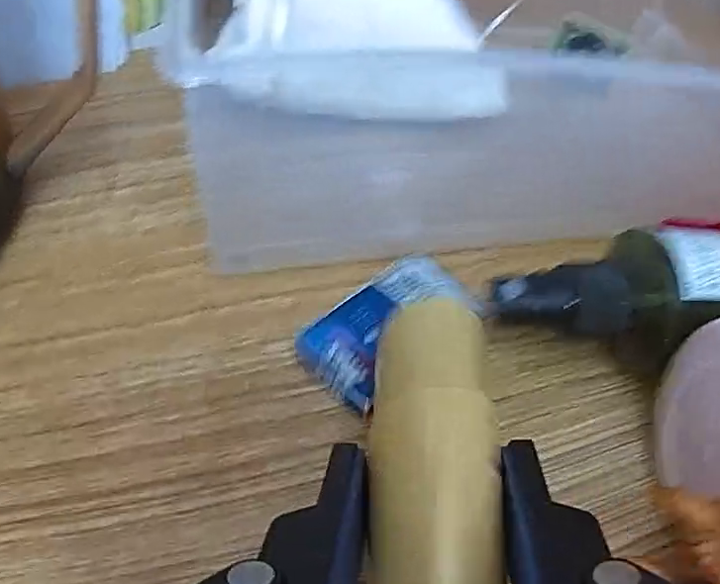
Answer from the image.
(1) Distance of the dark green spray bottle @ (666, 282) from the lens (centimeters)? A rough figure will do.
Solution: 14 cm
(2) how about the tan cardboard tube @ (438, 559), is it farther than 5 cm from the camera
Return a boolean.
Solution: true
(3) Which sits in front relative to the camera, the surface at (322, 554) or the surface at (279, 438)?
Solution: the surface at (322, 554)
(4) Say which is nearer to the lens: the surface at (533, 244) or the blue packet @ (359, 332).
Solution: the blue packet @ (359, 332)
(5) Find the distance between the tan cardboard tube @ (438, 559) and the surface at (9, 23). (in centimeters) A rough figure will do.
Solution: 25 cm
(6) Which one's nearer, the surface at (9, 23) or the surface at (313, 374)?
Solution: the surface at (313, 374)
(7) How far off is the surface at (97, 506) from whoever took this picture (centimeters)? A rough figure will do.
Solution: 13 cm
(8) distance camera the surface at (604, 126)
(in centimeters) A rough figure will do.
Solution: 15 cm
